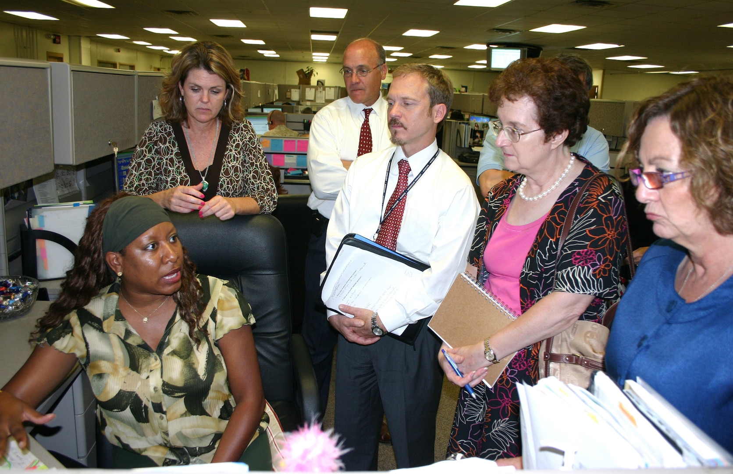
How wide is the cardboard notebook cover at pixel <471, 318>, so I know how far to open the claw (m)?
0.16
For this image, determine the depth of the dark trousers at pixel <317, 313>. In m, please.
2.12
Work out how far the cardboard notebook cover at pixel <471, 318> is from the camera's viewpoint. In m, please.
1.38
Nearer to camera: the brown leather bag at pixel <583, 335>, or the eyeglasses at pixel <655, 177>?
eyeglasses
